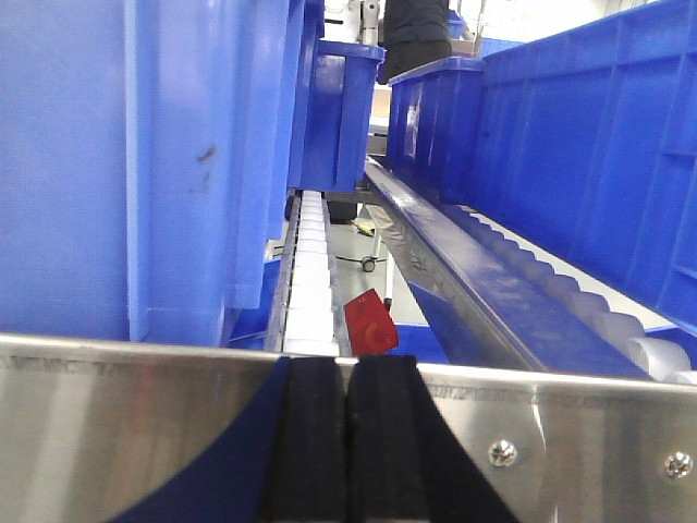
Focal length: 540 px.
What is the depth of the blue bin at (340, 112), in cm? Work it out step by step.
Real size ≈ 18.6 cm
Edge pixels: (328, 190), (351, 44)
Size in pixels = √((351 - 328)² + (190 - 44)²) = 148 px
Depth = focal length × real size / size in pixels = 540 × 18.6 / 148 = 67.9 cm
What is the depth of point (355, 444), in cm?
8.1
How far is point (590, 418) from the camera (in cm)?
13.9
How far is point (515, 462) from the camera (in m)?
0.130
